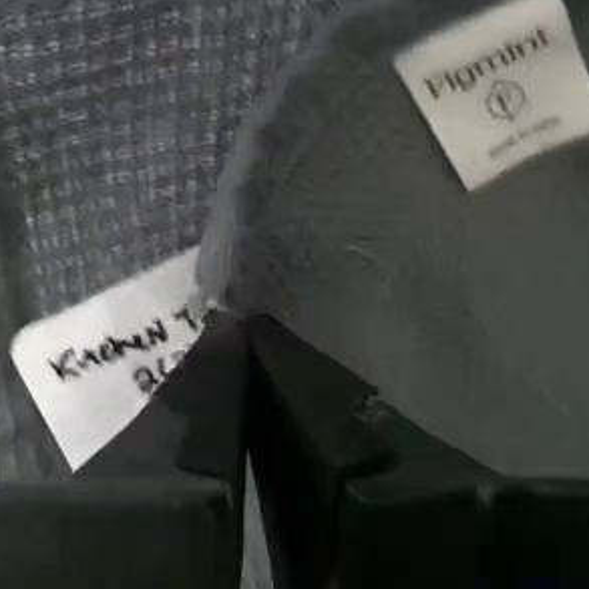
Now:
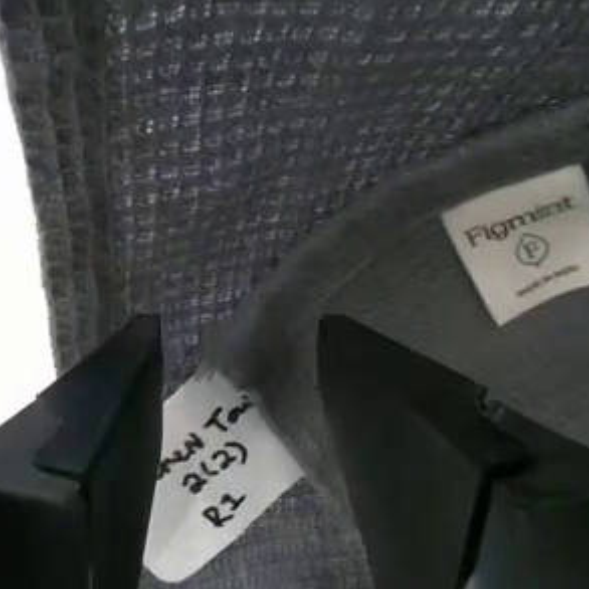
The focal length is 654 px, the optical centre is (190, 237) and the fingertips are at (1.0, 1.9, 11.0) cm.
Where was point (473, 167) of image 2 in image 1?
out of view
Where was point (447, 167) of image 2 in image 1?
out of view
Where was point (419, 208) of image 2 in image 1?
[368, 52]
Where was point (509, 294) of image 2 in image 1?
[481, 155]
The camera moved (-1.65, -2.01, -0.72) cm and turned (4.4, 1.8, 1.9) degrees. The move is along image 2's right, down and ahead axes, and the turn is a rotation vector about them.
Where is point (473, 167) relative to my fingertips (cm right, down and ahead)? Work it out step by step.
Match in image 1: out of view, so can't triangulate
Depth by eye ~ 13.4 cm
Right of the camera = (x - centre x) * depth / focal length = (473 - 190) * 13.4 / 654 = 5.8 cm
Down from the camera = (y - centre y) * depth / focal length = (167 - 237) * 13.4 / 654 = -1.4 cm
From the fingertips = (right, down, depth) - fingertips = (5.8, -1.4, 13.4) - (1.0, 1.9, 11.0) = (4.8, -3.3, 2.4) cm
Between the fingers? no
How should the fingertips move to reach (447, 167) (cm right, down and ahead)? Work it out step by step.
Match in image 1: out of view, so can't triangulate
Depth by eye ~ 13.2 cm
Right of the camera = (x - centre x) * depth / focal length = (447 - 190) * 13.2 / 654 = 5.2 cm
Down from the camera = (y - centre y) * depth / focal length = (167 - 237) * 13.2 / 654 = -1.4 cm
From the fingertips = (right, down, depth) - fingertips = (5.2, -1.4, 13.2) - (1.0, 1.9, 11.0) = (4.2, -3.3, 2.2) cm
Between the fingers? no
